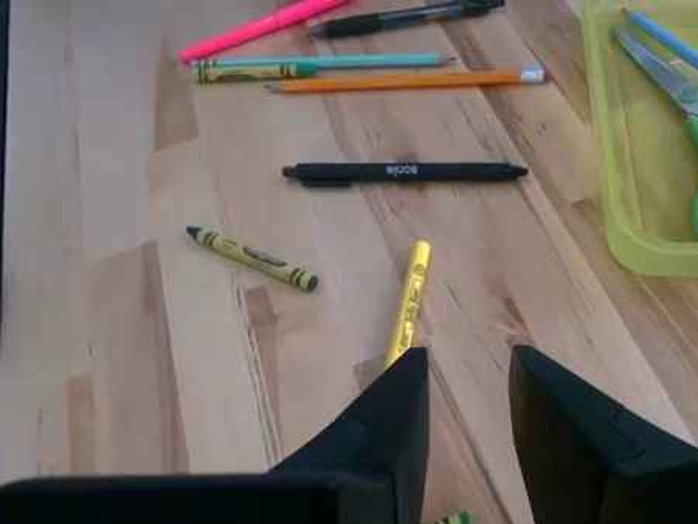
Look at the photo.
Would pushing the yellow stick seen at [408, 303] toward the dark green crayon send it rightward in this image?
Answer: No
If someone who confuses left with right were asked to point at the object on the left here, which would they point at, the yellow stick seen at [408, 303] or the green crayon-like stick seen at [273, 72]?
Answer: The yellow stick
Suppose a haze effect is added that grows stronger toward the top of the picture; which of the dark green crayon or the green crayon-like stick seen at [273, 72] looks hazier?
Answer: The green crayon-like stick
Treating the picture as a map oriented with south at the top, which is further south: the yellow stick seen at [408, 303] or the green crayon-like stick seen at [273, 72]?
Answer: The green crayon-like stick
